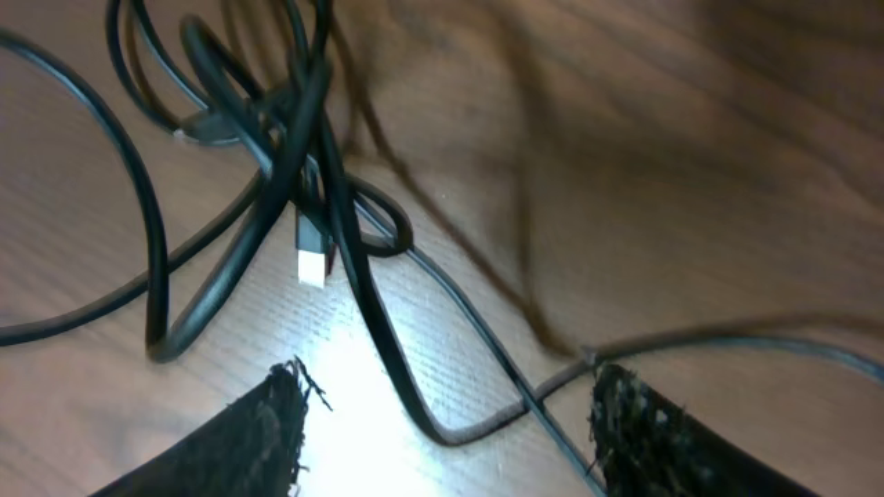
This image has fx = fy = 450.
How much left-right adjustment before the fingers are lined up with the silver-tipped plug near 315,262? I need it in cm. No need to be exact. Answer: 5 cm to the left
what's the forward distance to the silver-tipped plug near 315,262 from the fingertips along the gripper's axis
I need it in cm. No need to be exact. Answer: 10 cm
